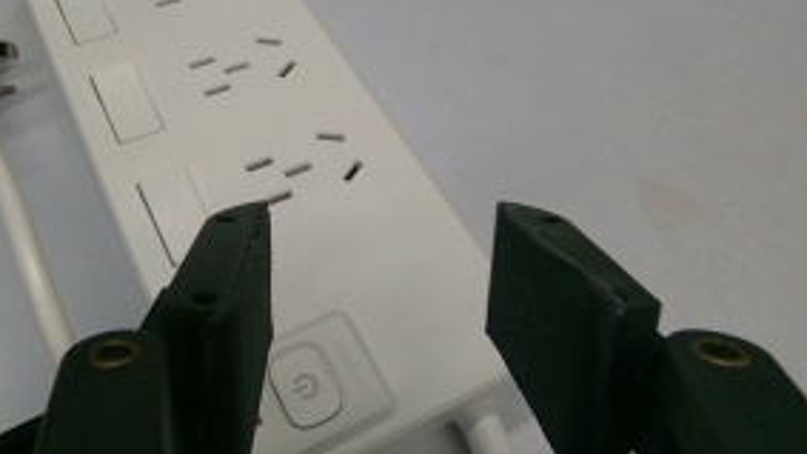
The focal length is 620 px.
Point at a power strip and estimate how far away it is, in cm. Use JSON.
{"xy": [226, 112], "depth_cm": 18.4}
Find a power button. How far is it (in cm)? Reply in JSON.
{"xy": [303, 381], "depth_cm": 14.3}
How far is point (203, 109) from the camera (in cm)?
18.4
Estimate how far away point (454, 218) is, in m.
0.171
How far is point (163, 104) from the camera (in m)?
0.184
